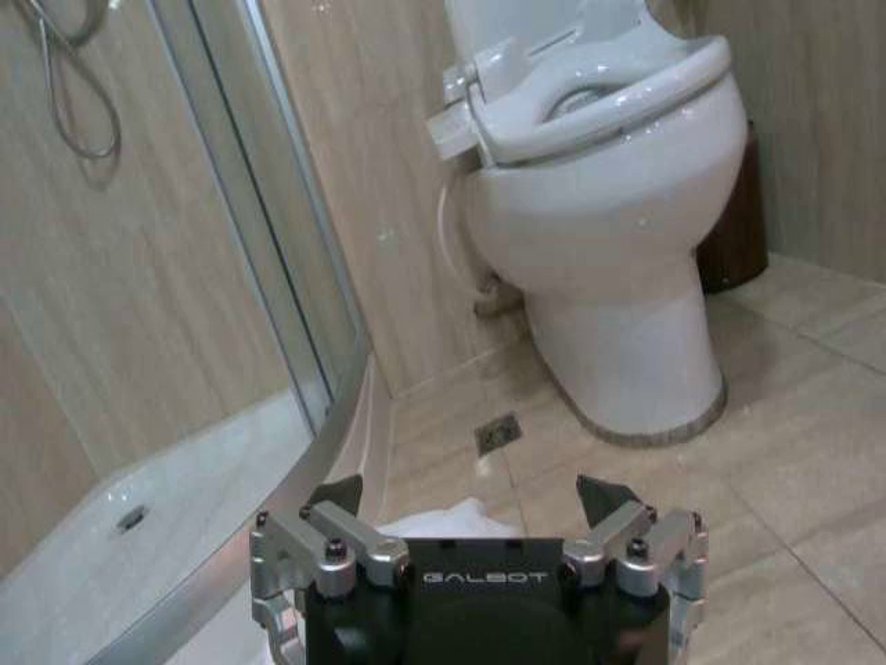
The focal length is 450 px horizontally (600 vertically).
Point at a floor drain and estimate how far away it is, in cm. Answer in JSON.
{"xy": [503, 430], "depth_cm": 102.2}
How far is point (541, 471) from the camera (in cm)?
87.0
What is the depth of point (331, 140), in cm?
120.0
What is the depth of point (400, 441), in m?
1.16
